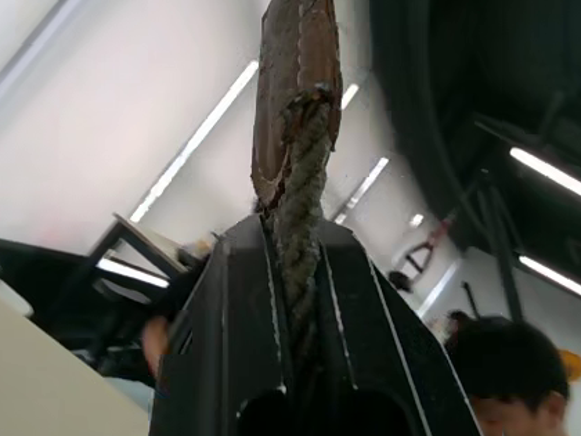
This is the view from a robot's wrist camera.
depth of the braided belt near 302,179 - 7.5 cm
extra camera distance the person near 513,409 compared to pixel 466,402 - 83.7 cm
which nearer pixel 238,226 vs pixel 524,413 - Pixel 238,226
pixel 332,15 depth value - 8.8 cm
estimated 3D distance, pixel 238,226 to the person near 513,409 - 94.0 cm
pixel 347,309 z distance from camera - 6.6 cm
